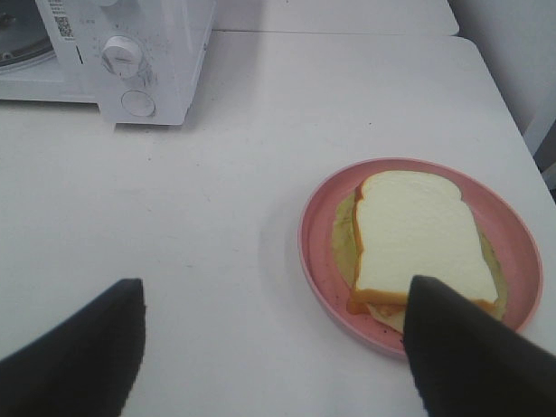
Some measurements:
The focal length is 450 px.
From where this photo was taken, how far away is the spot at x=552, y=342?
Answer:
Somewhere near 14.7 inches.
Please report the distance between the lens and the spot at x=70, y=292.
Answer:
15.7 inches.
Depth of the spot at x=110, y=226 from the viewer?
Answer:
About 17.5 inches from the camera.
